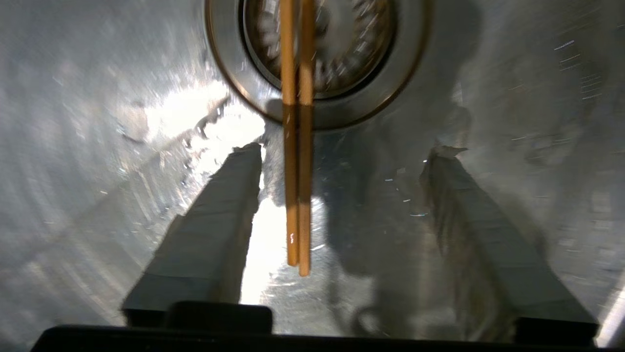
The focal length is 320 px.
1. Kindly provide the distance between the strainer seen at <320, 58> and the chopsticks seen at <297, 147>. Give it in cm.
It's about 5.1 centimeters.
2. Please compute the straight-line distance between the spot at pixel <96, 125> and the spot at pixel <65, 213>. Give it in cm.
I get 6.3 centimeters.
3. How far into the scene is the chopsticks seen at <297, 147>, counting from the camera in cm?
The camera is 17.9 centimeters from the chopsticks seen at <297, 147>.
4. Please tell me the depth of the spot at pixel <375, 225> as seen from the camera. Give it in cm.
20.7 centimeters from the camera.
5. How far is the spot at pixel <52, 116> away from the spot at pixel <524, 41> in cm?
26.8 centimeters
6. The spot at pixel <524, 41> — depth in cm?
Depth: 17.0 centimeters.
7. Find the depth of the strainer seen at <320, 58>. Give it in cm.
Around 17.4 centimeters.
8. Between the spot at pixel <375, 225> and the spot at pixel <312, 254>, how far is it in cm?
About 4.6 centimeters.
